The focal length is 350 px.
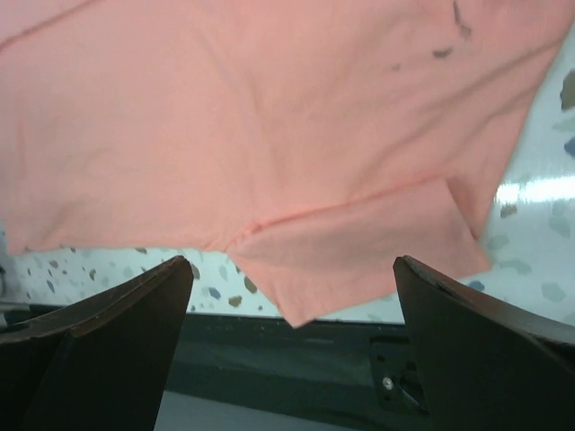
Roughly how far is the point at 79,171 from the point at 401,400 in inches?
16.34

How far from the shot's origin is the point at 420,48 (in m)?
0.226

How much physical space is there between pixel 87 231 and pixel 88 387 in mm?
416

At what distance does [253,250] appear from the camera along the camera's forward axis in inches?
13.10

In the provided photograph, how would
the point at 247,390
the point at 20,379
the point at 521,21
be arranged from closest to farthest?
the point at 20,379 → the point at 521,21 → the point at 247,390

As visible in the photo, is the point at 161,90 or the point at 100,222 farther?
the point at 100,222

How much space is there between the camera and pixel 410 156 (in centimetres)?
24.9

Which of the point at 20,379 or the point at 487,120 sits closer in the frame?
the point at 20,379

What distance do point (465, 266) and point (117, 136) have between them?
0.347 m

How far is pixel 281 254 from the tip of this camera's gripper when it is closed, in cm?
17.2

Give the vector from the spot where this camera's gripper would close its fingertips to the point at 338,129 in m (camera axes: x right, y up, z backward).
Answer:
(0.034, 0.086, -0.116)

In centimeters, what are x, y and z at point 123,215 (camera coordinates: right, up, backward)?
(-19.3, 0.6, -39.6)

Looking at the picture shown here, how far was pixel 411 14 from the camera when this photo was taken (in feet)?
0.730

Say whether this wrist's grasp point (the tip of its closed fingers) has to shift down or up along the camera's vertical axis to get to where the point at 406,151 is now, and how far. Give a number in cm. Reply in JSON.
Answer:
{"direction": "up", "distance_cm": 6.7}

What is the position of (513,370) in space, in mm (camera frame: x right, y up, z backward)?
(43, -29, -69)

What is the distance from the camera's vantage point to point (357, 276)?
0.295 meters

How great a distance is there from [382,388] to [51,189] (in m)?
0.444

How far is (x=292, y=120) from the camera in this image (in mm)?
278

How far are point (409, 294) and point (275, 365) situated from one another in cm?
26.5

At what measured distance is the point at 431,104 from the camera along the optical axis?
233 mm

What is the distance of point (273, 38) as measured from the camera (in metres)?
0.265

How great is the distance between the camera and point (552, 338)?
0.208 ft

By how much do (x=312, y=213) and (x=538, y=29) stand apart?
0.188m

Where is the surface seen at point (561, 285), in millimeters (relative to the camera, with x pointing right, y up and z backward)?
(178, -43, -232)

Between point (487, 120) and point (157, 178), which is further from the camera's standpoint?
point (157, 178)

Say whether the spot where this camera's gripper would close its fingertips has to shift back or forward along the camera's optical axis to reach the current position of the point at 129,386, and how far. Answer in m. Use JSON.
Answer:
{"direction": "back", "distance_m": 0.055}

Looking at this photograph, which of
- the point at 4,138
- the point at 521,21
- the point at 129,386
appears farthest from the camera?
the point at 4,138
